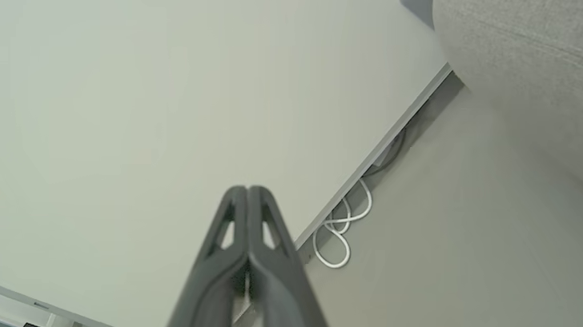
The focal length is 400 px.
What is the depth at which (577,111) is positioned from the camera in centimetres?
25.5

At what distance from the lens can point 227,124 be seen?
0.73 m

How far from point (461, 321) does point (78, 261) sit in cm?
74.6

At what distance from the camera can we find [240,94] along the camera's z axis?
2.326 ft

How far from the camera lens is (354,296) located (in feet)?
2.54

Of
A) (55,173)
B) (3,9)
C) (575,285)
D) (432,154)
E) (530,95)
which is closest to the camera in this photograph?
(530,95)

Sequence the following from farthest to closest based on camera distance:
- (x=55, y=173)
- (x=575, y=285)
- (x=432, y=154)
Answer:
1. (x=432, y=154)
2. (x=55, y=173)
3. (x=575, y=285)

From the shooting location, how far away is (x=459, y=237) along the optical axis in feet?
2.14

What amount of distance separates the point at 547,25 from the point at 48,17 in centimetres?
65.2

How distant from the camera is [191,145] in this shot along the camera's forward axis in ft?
2.40

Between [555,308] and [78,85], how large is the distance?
2.522ft

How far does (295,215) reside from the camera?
851 millimetres

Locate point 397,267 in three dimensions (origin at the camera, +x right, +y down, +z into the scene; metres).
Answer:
(0.190, 0.190, 0.725)

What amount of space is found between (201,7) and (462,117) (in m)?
0.52

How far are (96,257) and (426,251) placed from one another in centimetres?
66.7

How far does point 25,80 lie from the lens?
2.035 feet

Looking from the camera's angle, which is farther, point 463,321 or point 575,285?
point 463,321

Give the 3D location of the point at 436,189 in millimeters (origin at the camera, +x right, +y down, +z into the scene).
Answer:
(261, 49, 742)

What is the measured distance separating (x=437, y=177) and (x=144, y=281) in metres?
0.66

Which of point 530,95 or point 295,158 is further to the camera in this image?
point 295,158

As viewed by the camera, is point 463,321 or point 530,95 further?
point 463,321

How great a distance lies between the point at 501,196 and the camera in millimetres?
628

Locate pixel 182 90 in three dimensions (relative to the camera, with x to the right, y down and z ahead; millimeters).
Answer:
(-194, -130, 684)
